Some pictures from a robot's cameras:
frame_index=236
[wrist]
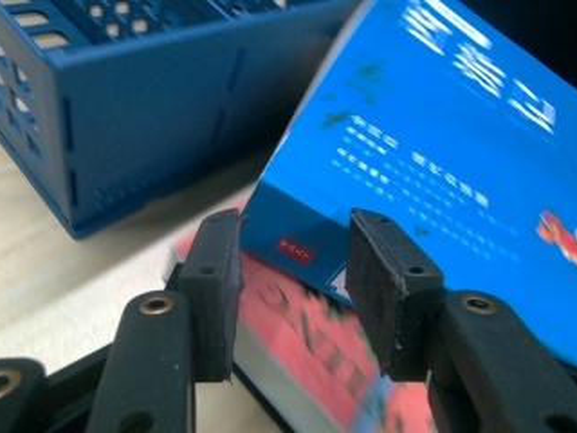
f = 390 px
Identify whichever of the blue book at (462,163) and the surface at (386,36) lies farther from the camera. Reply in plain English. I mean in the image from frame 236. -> The surface at (386,36), I'd say.
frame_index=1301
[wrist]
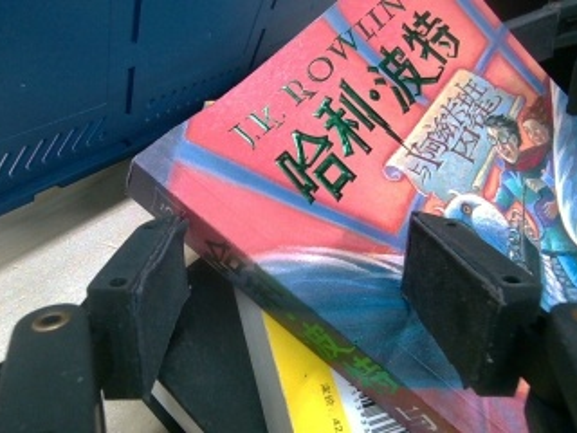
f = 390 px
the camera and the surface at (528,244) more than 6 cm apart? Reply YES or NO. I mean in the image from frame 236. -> YES
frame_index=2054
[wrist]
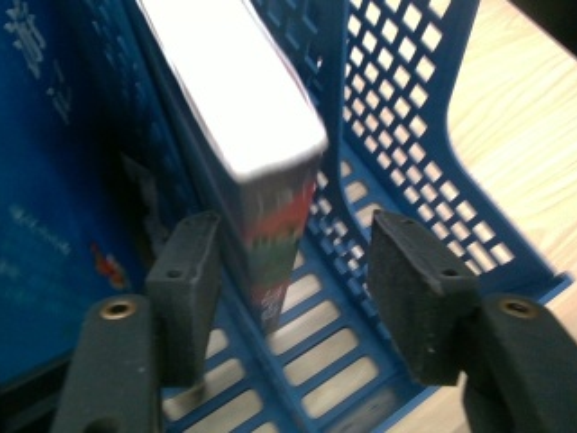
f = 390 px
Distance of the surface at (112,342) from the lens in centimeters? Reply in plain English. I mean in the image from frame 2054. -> Roughly 6.1 cm.
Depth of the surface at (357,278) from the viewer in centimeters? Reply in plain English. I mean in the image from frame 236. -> About 9.5 cm from the camera.
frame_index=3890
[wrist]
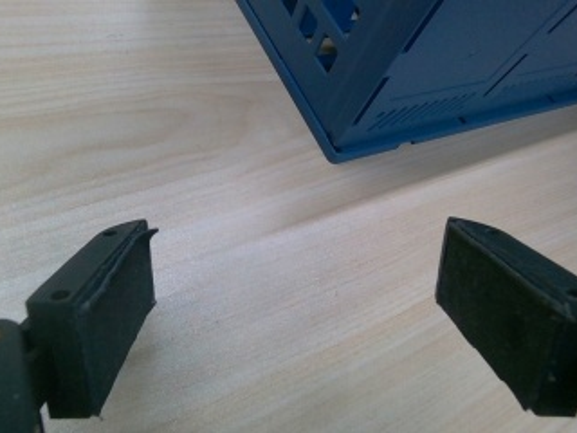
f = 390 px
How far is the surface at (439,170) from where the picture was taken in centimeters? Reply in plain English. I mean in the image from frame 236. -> Close to 14.5 cm.
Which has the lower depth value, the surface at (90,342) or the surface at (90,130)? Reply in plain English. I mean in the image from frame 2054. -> That would be the surface at (90,342).
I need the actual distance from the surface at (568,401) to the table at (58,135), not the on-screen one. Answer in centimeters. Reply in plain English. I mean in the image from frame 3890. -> Best guess: 16.3 cm.
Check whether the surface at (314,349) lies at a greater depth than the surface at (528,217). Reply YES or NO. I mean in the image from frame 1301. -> NO
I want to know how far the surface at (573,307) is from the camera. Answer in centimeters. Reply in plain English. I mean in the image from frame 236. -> That's 12.4 cm.
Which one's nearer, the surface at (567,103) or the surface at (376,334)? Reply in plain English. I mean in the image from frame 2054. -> Going with the surface at (376,334).
